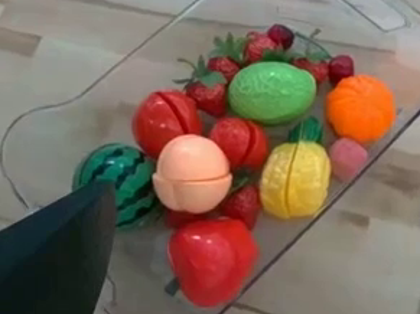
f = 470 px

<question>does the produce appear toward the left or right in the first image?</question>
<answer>right</answer>
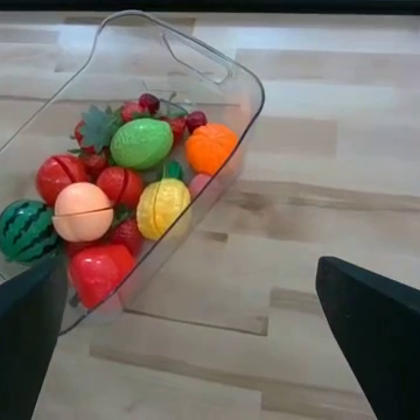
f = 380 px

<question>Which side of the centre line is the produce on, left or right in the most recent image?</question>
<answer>left</answer>
